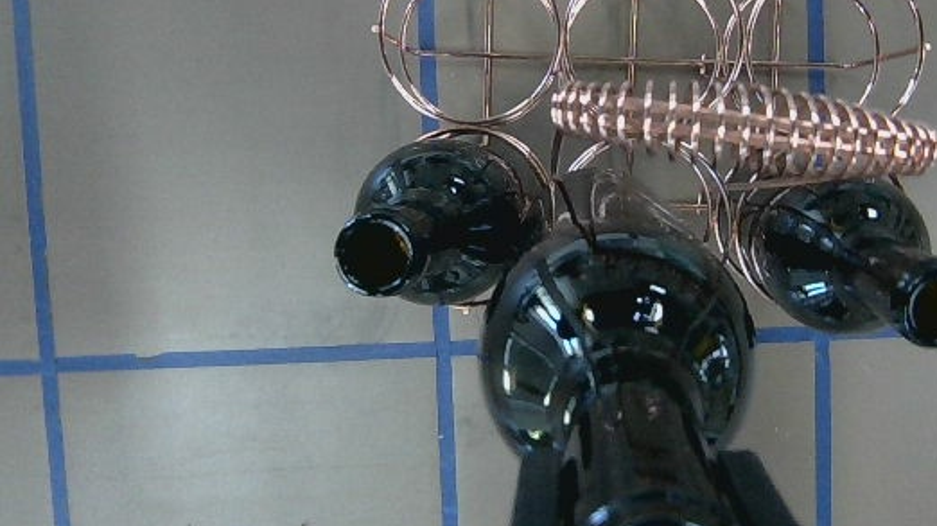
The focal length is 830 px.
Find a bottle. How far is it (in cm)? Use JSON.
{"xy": [449, 207], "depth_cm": 32.6}
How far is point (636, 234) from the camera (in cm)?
21.2
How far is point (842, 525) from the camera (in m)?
0.531
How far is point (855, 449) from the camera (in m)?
0.527
